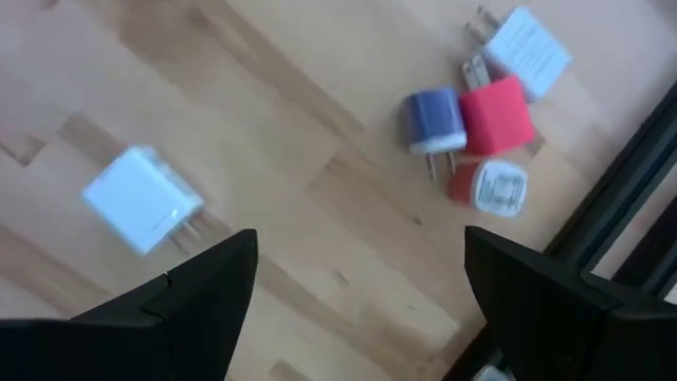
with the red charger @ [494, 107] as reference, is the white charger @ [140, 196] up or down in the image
down
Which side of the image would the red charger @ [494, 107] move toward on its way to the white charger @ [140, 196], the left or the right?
left
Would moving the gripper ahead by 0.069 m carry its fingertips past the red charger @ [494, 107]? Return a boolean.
false
